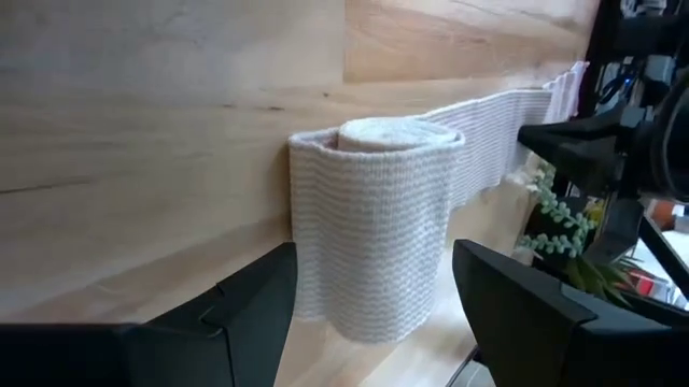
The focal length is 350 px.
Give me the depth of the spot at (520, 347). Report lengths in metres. ~0.072 metres
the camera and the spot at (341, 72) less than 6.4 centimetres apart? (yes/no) No
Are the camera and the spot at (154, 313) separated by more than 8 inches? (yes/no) No
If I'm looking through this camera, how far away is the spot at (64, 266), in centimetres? ~8.0 centimetres
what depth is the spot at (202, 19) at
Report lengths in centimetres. ~8.8 centimetres
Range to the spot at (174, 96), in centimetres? ~8.8 centimetres
